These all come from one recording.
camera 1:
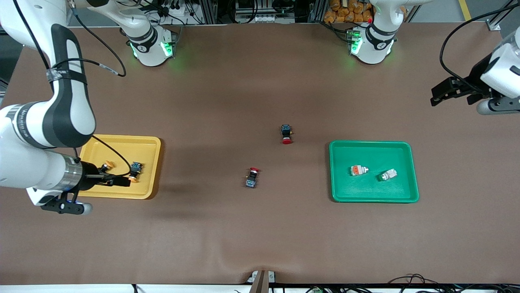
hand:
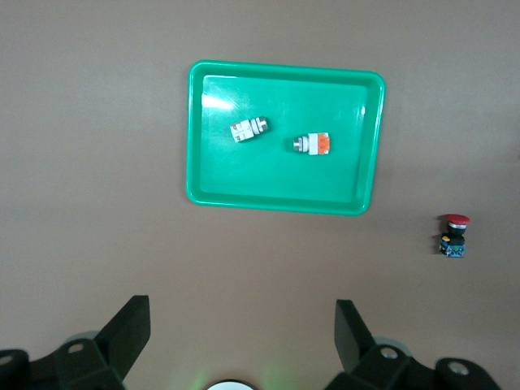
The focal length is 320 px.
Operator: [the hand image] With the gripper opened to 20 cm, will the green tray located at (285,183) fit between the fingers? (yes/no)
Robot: No.
